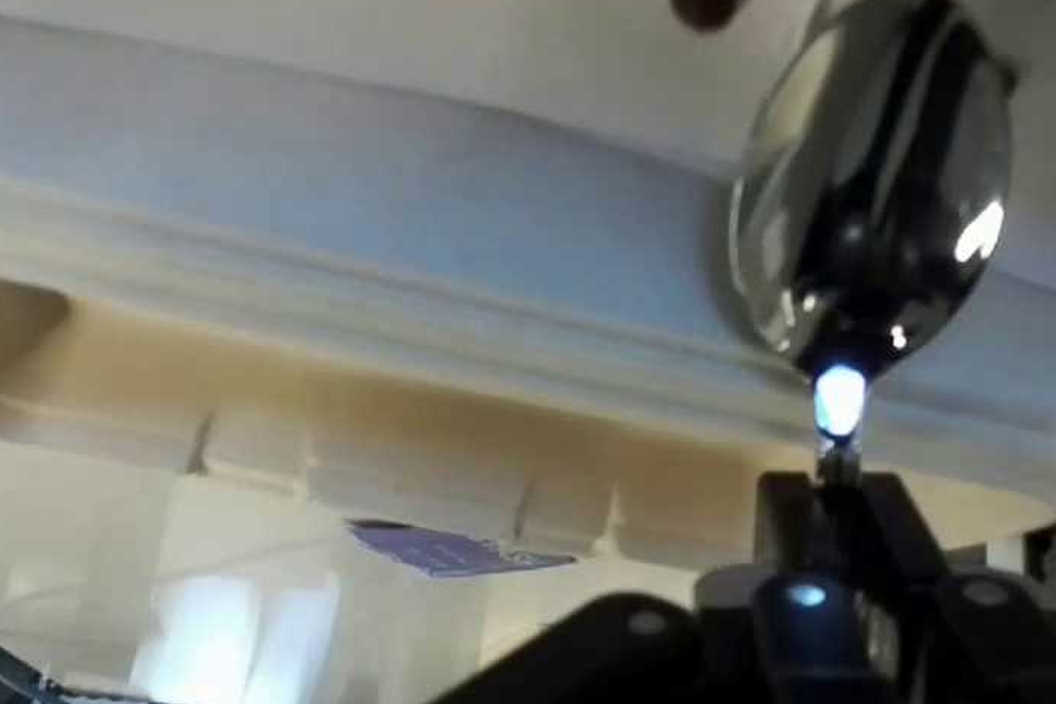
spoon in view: yes
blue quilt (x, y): no blue quilt in view
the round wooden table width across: not in frame
